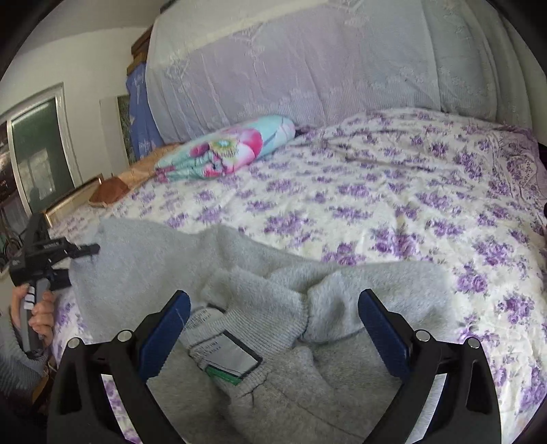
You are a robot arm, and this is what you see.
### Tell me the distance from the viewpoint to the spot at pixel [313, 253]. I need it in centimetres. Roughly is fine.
Looks like 24 centimetres.

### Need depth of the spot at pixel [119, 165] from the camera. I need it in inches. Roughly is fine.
Depth: 56 inches.

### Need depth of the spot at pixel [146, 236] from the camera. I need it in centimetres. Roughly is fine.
26 centimetres or so.

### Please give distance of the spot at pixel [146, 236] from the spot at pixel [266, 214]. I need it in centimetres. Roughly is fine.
Best guess: 20 centimetres.

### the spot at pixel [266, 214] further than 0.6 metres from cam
No

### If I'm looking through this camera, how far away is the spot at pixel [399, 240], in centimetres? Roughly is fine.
Its depth is about 23 centimetres.

